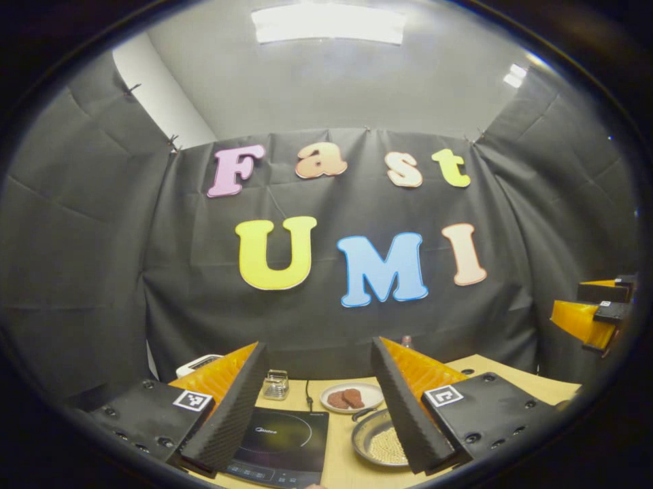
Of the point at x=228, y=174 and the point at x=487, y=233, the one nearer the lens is the point at x=487, y=233.
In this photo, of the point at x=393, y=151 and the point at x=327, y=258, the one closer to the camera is the point at x=327, y=258.
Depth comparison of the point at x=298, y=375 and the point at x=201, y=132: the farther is the point at x=201, y=132.
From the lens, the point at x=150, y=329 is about 28.0 in away.
